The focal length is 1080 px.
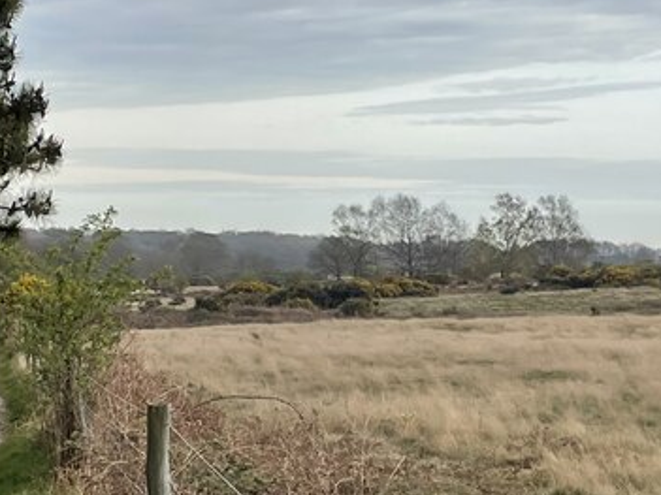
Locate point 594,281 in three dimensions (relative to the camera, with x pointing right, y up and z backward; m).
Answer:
(16.95, -2.25, -70.94)

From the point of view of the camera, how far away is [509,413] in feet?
60.1

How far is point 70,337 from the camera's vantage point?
39.5 ft

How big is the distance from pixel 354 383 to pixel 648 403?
21.5 feet

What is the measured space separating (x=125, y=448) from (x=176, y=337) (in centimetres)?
3336

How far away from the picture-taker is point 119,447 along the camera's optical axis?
9005 millimetres

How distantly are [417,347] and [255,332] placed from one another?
1256 centimetres

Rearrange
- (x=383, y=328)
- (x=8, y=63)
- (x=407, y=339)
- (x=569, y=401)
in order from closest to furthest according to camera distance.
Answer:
1. (x=8, y=63)
2. (x=569, y=401)
3. (x=407, y=339)
4. (x=383, y=328)

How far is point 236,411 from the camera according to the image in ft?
56.0

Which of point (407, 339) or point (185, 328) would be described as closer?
point (407, 339)

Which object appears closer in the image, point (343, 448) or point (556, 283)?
point (343, 448)

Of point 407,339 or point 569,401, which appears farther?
point 407,339

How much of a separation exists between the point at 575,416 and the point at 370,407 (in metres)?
3.48

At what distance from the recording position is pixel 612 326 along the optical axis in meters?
41.8

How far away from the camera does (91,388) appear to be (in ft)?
39.5

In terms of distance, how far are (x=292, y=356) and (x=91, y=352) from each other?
18364 millimetres

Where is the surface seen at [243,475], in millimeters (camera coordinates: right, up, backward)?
(-787, -2077, -9679)

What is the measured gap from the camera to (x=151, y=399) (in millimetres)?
12456

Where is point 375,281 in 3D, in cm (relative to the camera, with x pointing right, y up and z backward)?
(327, -250, -7910)

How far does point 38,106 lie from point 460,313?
2002 inches

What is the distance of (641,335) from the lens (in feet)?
122

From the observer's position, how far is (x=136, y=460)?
8.35 metres

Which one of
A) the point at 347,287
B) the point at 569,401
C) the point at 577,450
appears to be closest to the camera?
the point at 577,450
